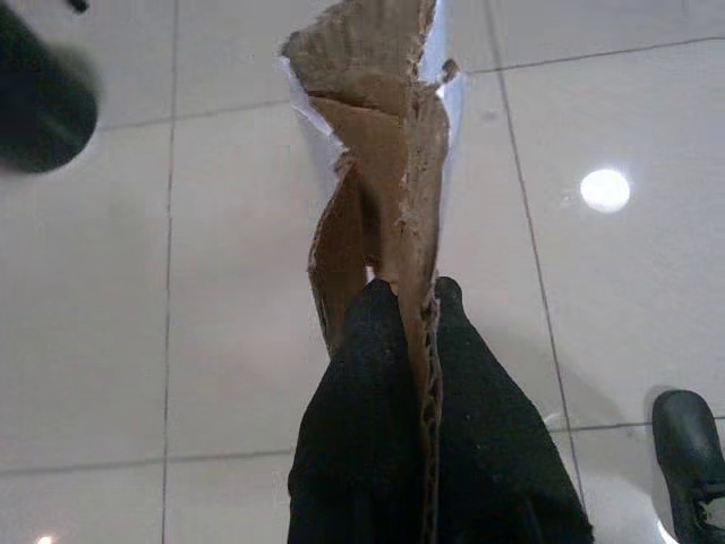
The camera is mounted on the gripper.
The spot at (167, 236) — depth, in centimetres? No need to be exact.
70 centimetres
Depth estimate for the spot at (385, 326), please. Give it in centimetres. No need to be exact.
7 centimetres
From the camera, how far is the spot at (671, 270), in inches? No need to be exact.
23 inches
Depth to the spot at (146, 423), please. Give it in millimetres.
635 millimetres
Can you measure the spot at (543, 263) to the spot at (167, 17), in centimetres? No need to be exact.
75 centimetres
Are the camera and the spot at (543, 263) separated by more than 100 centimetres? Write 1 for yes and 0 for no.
0
